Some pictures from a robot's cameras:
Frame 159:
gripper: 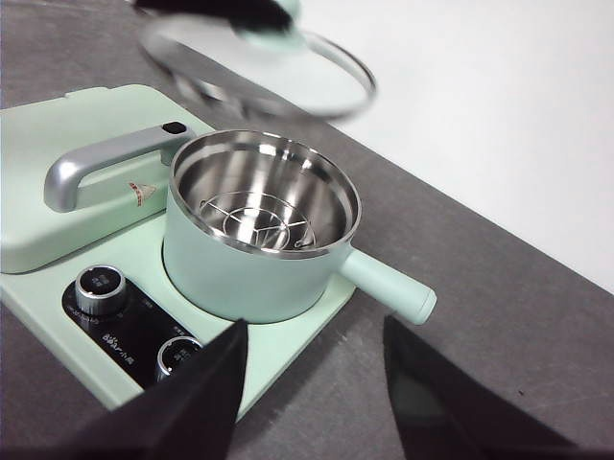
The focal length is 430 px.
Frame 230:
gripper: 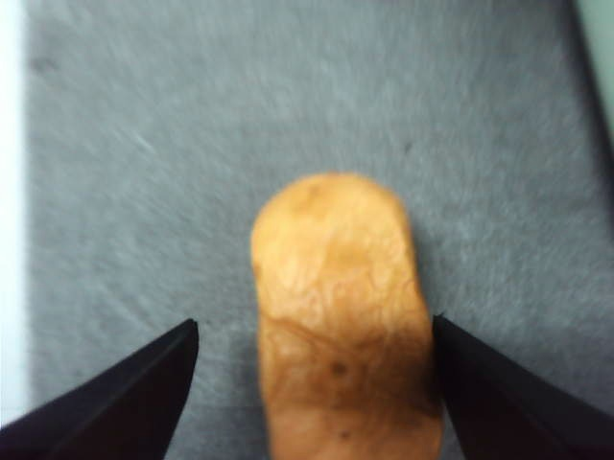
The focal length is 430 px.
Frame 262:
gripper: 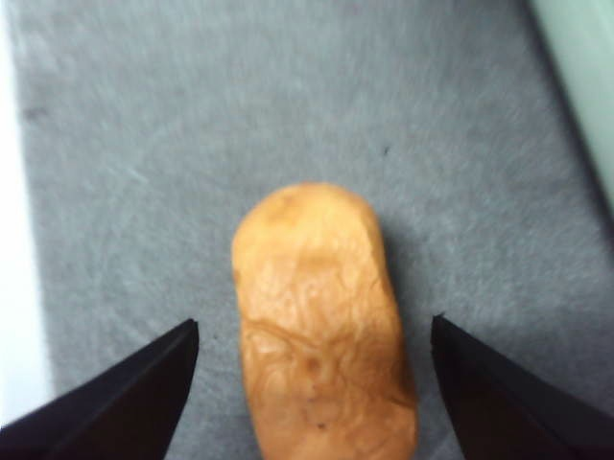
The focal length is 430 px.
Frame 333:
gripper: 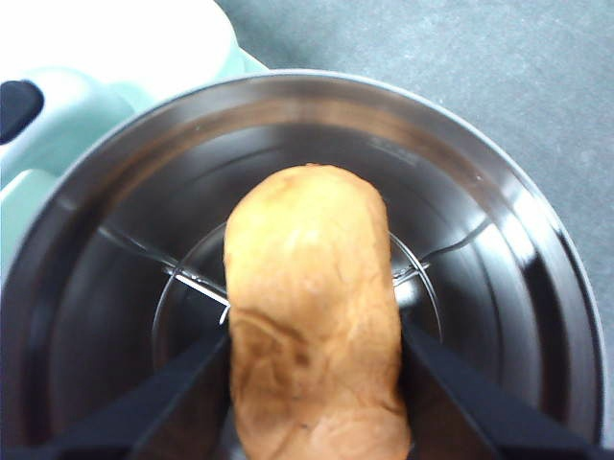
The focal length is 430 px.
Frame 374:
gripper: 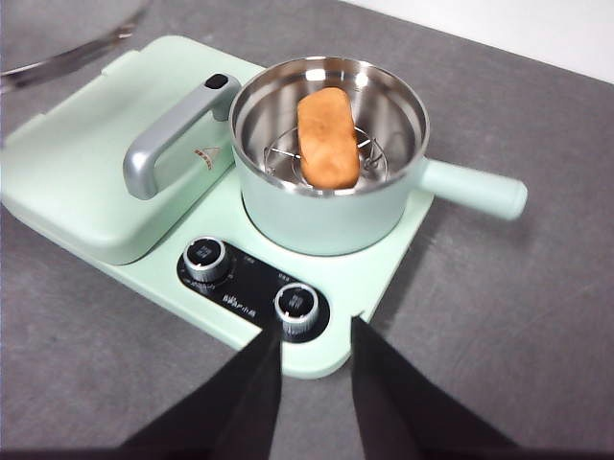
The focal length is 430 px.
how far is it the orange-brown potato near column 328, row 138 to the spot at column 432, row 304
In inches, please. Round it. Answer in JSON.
{"answer_in": 7}

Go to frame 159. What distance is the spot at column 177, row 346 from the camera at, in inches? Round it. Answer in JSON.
{"answer_in": 12}

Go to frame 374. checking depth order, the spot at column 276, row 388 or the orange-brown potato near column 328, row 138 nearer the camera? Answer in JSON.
{"answer": "spot at column 276, row 388"}

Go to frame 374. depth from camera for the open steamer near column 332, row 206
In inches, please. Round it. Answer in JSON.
{"answer_in": 12}

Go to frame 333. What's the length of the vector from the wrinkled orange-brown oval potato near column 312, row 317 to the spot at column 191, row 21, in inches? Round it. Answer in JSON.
{"answer_in": 5}

